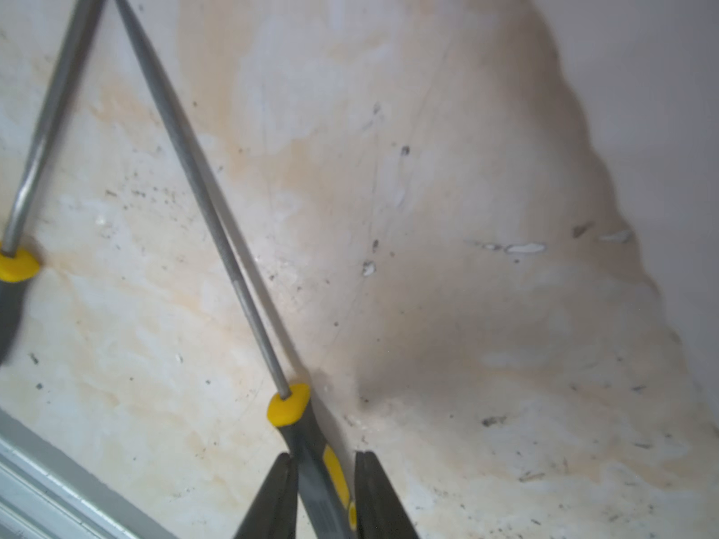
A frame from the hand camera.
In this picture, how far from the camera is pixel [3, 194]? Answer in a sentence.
The camera is 9.0cm from pixel [3, 194].

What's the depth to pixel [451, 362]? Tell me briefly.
Roughly 9.7cm.

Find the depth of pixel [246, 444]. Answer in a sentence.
The depth is 11.3cm.

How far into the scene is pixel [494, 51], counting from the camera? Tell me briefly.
Approximately 7.4cm.

